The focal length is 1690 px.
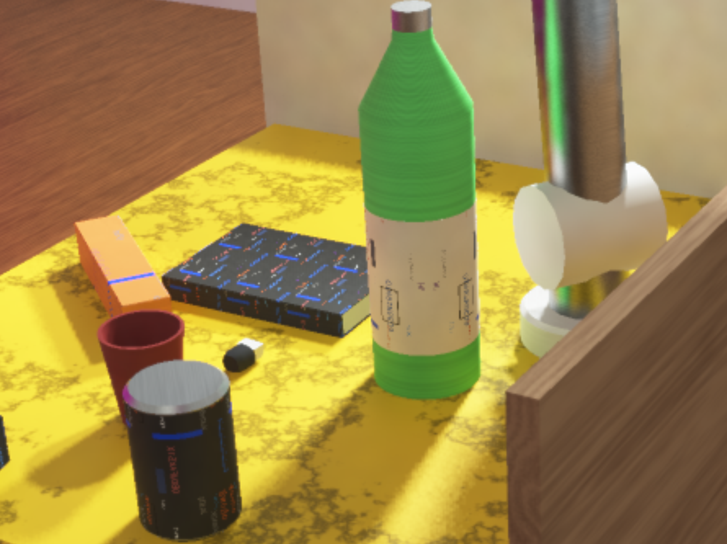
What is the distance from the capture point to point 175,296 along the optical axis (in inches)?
60.54

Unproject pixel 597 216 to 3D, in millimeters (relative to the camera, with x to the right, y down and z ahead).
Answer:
(185, -44, 1339)

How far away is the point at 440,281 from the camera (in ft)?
4.29

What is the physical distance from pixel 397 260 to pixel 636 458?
34.4 centimetres

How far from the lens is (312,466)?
1268mm

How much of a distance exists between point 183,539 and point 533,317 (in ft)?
1.22

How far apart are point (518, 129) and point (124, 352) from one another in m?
0.63

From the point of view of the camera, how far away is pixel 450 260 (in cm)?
130.3

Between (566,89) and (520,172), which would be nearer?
(566,89)

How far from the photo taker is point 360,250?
1563 millimetres

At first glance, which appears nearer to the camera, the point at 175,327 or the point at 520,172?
the point at 175,327

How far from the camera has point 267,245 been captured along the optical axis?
5.200 feet

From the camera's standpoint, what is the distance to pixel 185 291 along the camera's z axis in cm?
152.9

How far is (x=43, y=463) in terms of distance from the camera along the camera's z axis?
129.4cm

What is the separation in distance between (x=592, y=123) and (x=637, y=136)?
392 millimetres

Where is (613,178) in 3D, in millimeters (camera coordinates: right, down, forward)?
(199, -74, 1343)
